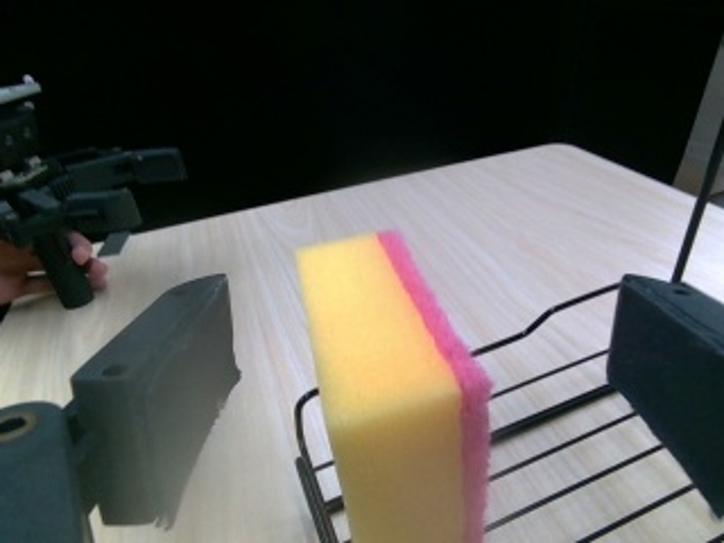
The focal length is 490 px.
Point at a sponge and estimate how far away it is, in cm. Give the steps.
Position in the image: (397, 392)
Opposite edges: (321, 405), (488, 376)
Apparent span = √((488 - 321)² + (405 - 376)²) = 169 px
Physical span ≈ 3.1 cm
Distance = focal length · physical span / apparent span = 490 · 3.1 / 169 = 9.0 cm
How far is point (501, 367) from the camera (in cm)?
28.8
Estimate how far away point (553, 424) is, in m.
0.250
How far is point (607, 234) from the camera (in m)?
0.404
